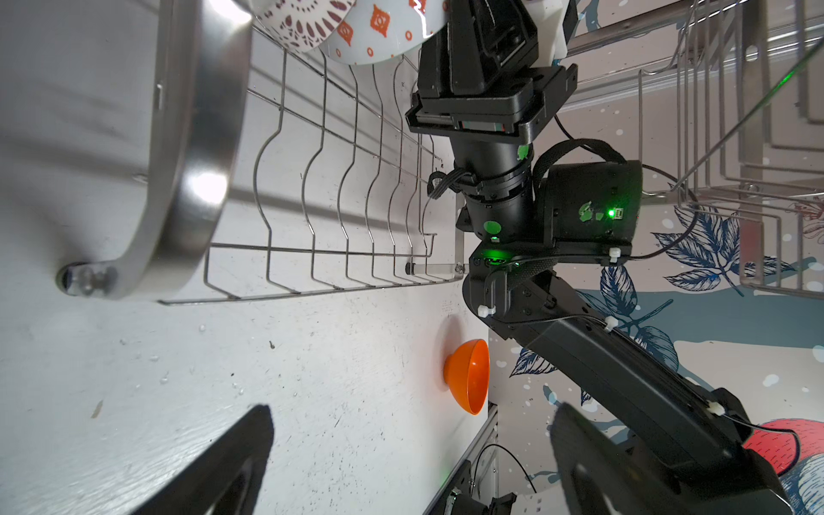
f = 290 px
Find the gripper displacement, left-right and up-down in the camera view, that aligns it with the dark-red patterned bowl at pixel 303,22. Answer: left 5 centimeters, up 12 centimeters
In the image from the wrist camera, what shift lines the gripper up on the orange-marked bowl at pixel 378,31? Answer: left 2 centimeters, up 12 centimeters
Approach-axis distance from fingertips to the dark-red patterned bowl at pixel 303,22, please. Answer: approx. 11 centimeters
